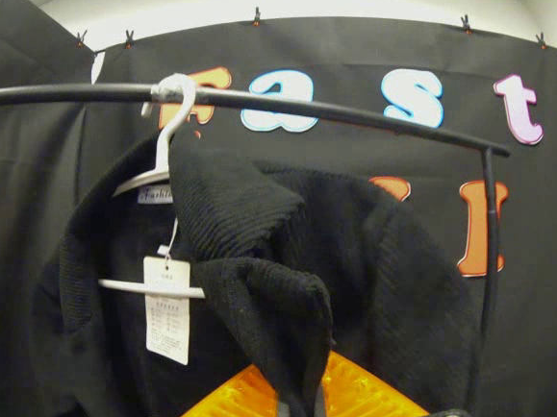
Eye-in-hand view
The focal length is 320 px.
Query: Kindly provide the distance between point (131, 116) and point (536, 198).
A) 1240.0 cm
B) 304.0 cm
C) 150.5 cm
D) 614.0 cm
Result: C
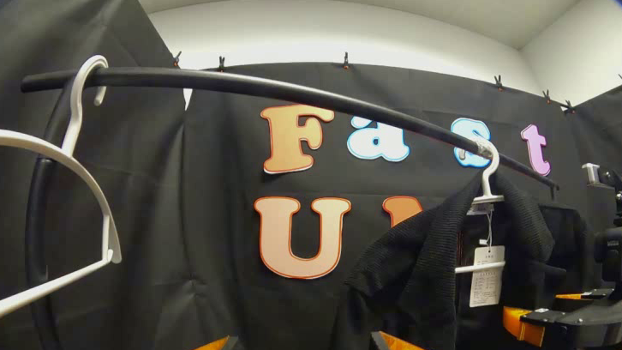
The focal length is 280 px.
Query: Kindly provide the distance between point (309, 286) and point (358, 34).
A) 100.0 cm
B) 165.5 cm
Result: B
